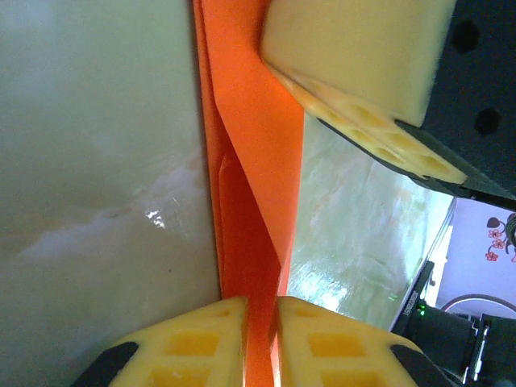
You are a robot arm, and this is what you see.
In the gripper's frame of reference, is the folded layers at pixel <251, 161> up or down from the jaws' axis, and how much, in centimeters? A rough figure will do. up: 4 cm
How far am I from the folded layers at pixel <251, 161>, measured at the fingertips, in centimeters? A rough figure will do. 4 cm
